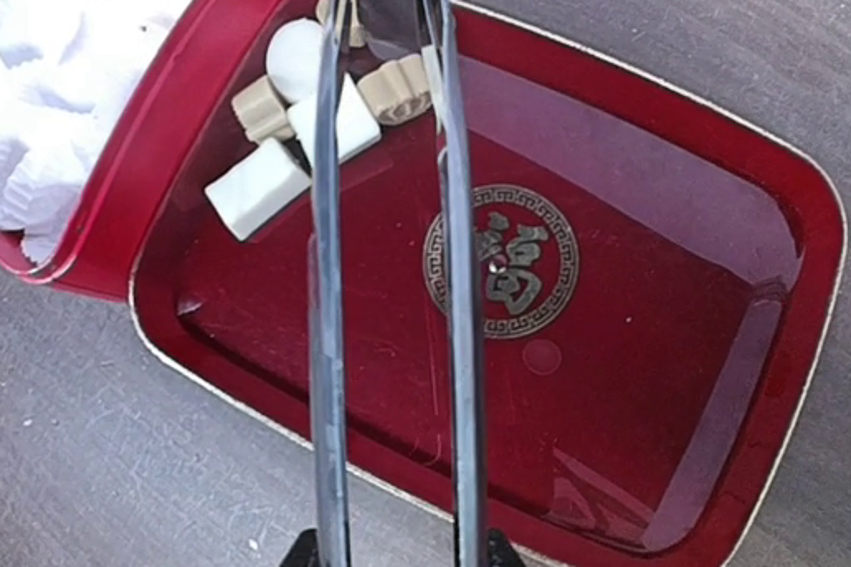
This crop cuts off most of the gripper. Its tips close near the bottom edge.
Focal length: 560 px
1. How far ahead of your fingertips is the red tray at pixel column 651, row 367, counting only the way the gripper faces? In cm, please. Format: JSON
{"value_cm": 8.7}
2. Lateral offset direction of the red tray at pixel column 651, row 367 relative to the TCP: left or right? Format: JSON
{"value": "right"}
